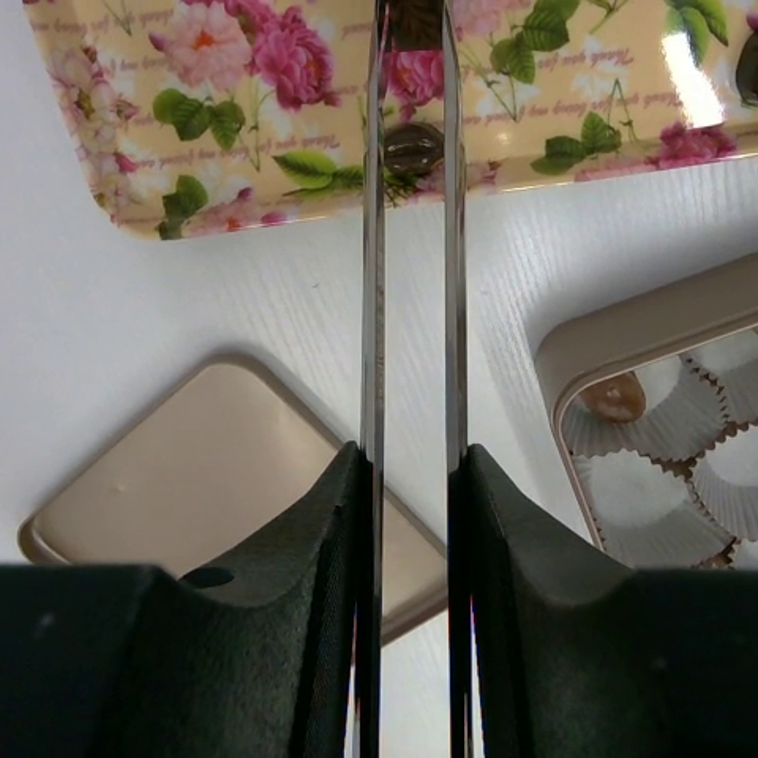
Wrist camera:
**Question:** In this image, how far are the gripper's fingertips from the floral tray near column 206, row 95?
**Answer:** About 18.3 centimetres.

